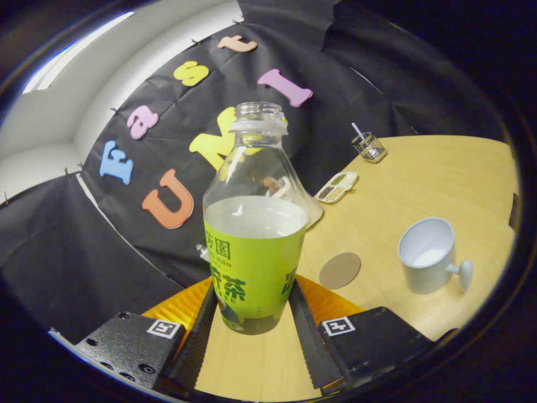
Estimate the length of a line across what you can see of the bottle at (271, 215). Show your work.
Real size ≈ 5.6 cm
Opposite edges: (204, 223), (308, 212)
Apparent size = √((308 − 204)² + (223 − 212)²) = 105 px
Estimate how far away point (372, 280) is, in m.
0.216
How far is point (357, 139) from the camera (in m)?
0.509
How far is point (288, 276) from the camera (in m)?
0.101
